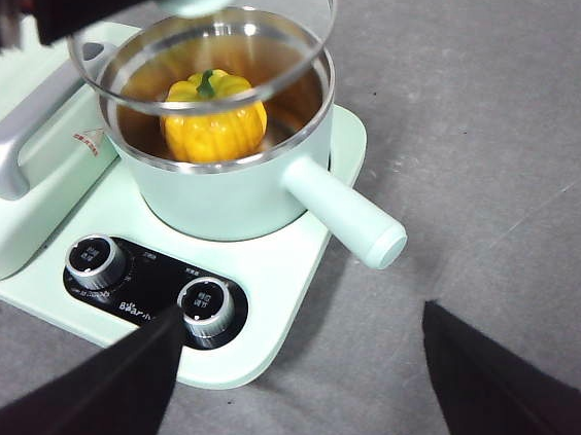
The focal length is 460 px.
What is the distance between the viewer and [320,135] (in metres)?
0.30

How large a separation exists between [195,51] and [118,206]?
0.441 ft

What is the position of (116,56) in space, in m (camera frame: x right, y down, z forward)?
(-0.119, -0.111, 0.321)

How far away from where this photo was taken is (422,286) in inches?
14.63

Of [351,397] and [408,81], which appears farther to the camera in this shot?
[408,81]

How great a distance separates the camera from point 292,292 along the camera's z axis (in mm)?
314

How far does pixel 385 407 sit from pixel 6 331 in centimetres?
29.1

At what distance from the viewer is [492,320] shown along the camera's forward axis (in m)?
0.35

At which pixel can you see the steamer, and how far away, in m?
(264, 193), 0.297 m

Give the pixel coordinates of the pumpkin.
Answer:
(213, 118)

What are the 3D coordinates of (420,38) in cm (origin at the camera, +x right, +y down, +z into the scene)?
(15.5, -21.4, 54.8)

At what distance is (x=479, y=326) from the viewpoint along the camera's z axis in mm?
351

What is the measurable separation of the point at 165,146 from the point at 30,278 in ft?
0.43

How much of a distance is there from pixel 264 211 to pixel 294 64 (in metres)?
0.11

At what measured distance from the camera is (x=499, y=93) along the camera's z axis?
1.607 ft

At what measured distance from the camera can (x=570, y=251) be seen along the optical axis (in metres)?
0.38

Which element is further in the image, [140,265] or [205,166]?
[140,265]

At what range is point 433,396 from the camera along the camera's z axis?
32.5cm
